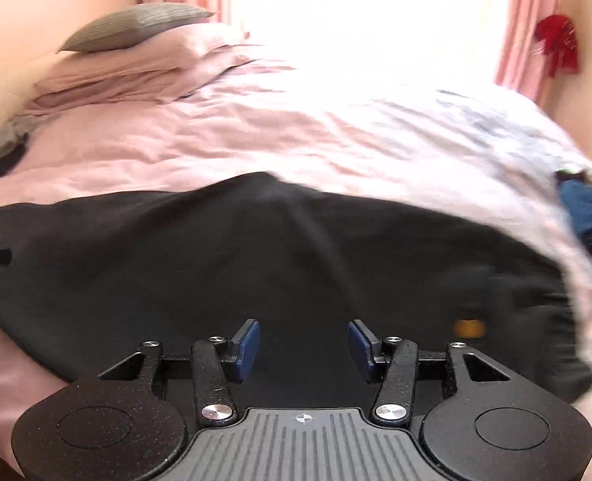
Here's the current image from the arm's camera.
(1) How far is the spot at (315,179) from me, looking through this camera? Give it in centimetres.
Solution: 36.8 cm
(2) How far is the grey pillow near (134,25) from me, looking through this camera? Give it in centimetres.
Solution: 58.7 cm
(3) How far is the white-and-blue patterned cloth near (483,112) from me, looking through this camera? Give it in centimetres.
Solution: 73.0 cm
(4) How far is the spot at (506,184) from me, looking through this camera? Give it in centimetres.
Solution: 40.0 cm
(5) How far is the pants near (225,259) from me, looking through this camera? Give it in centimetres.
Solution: 22.9 cm
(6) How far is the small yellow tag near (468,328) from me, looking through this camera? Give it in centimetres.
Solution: 17.7 cm
